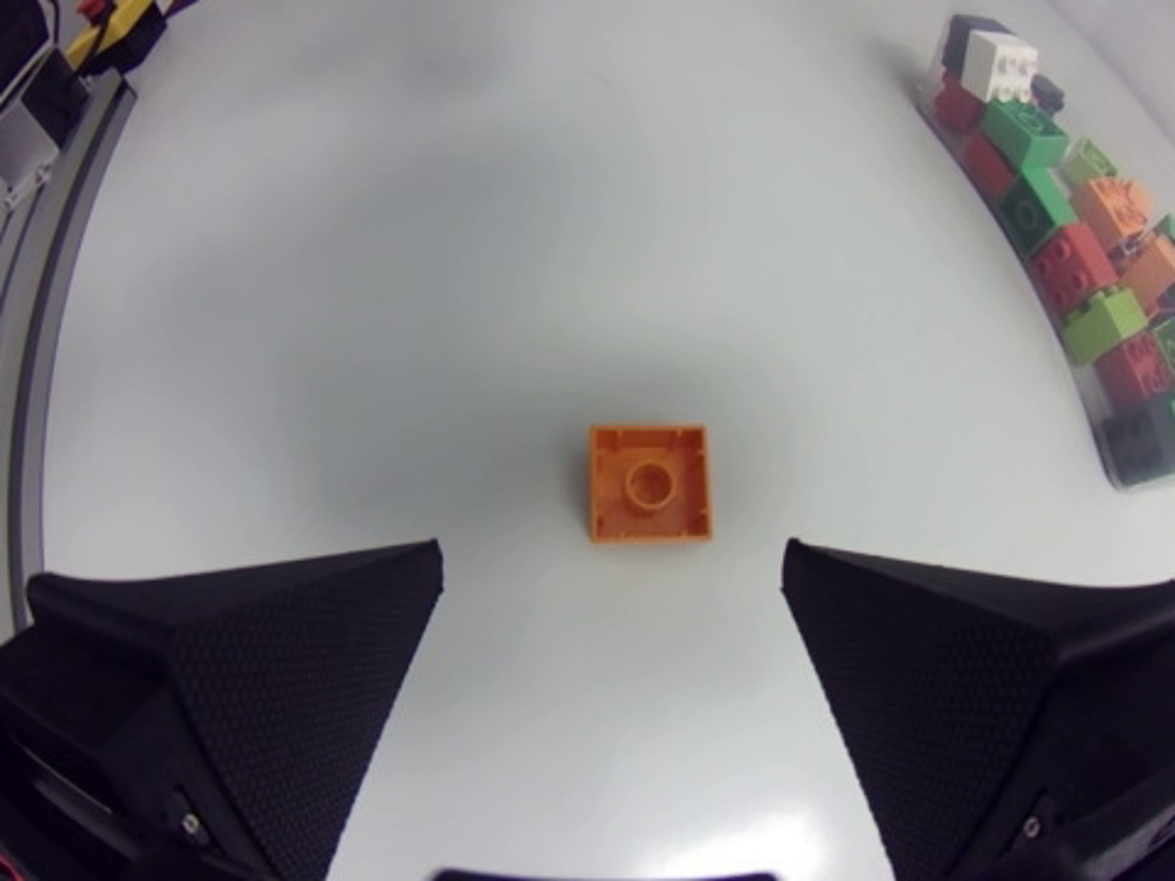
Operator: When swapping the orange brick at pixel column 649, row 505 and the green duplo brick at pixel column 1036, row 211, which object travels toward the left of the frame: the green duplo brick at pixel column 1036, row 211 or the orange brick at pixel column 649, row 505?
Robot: the green duplo brick
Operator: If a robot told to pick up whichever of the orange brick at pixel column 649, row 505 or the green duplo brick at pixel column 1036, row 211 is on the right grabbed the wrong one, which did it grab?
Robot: the orange brick
